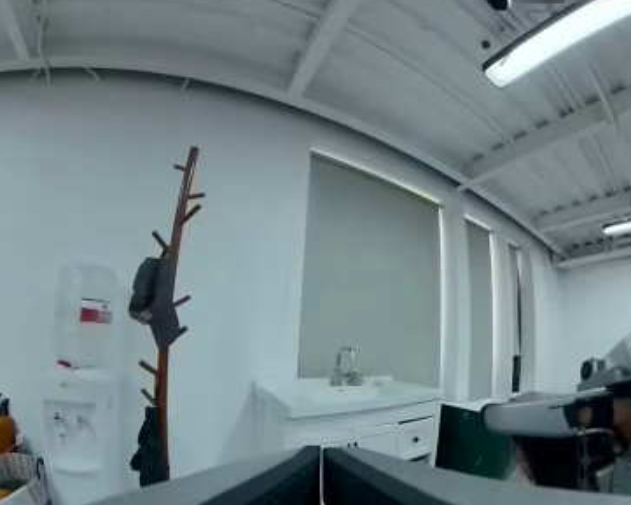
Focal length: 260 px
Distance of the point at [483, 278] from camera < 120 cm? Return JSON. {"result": false}
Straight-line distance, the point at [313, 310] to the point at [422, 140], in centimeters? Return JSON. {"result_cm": 186.8}
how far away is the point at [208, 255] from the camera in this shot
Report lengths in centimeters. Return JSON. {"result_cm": 146.9}
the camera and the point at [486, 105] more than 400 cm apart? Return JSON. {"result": false}
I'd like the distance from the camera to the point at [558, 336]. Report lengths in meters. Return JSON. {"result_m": 3.336}
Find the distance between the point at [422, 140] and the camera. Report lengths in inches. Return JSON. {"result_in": 93.8}
